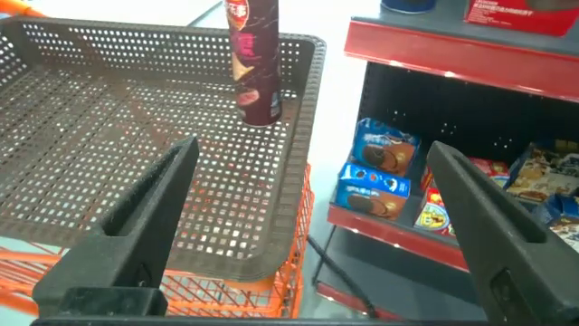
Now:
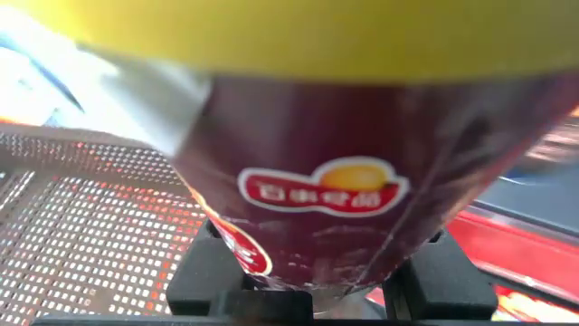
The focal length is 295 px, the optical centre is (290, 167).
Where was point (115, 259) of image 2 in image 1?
[124, 114]
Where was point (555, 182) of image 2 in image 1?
[431, 13]
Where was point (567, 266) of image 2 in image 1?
[436, 50]
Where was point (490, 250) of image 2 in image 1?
[396, 50]
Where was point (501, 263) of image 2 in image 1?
[403, 60]
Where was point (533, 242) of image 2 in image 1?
[417, 37]
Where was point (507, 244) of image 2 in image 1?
[404, 43]
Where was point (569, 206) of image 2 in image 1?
[436, 21]
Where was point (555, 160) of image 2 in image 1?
out of view
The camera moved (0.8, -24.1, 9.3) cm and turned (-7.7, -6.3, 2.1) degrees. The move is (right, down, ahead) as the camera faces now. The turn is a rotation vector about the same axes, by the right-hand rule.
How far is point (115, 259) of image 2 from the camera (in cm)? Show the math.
Same point in image 1: (124, 114)
Lens distortion: small
Without the rotation = (124, 114) rotated by (7.7, 6.3, -2.1) degrees = (158, 81)
Shift in y = 81 − 259 = -178 px
Pixels from centre = 81 − 167 = -86 px
Depth = (focal length × move down − pixels from centre × move ahead) / shift = (295 × (-24.1) − (-86) × 9.3) / (-178) = (-7109.5 − (-799.8)) / (-178) = -6309.7 / (-178) = 35.4 cm
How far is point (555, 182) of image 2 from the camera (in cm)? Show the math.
Same point in image 1: (431, 13)
Lens distortion: small
Without the rotation = (431, 13) rotated by (7.7, 6.3, -2.1) degrees = (481, -61)
Shift in y = -61 − 182 = -243 px
Pixels from centre = -61 − 167 = -228 px
Depth = (focal length × move down − pixels from centre × move ahead) / shift = (295 × (-24.1) − (-228) × 9.3) / (-243) = (-7109.5 − (-2120.4)) / (-243) = -4989.1 / (-243) = 20.5 cm
